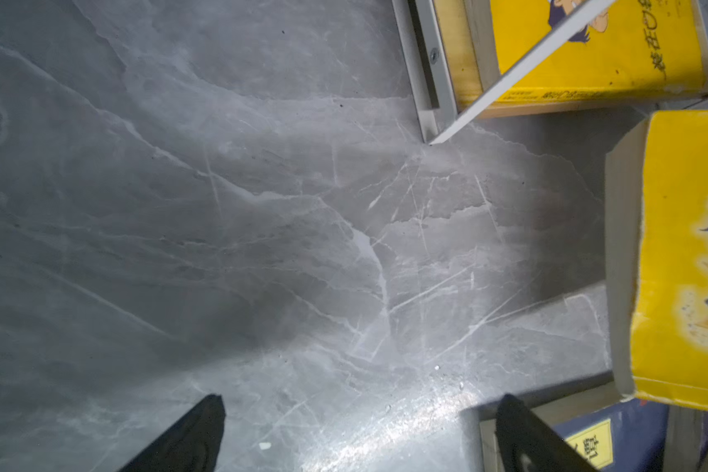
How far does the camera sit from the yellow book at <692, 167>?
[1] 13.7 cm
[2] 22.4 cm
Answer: 1
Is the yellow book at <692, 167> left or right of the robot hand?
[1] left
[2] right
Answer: 2
